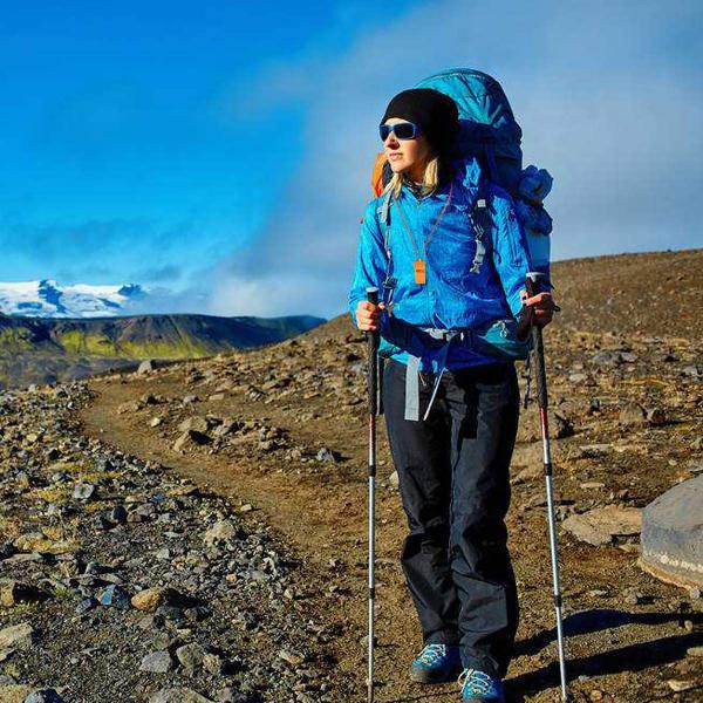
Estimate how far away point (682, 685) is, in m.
5.262
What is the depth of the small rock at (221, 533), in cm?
931.2
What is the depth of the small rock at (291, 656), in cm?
614.1
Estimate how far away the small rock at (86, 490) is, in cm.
1136.7
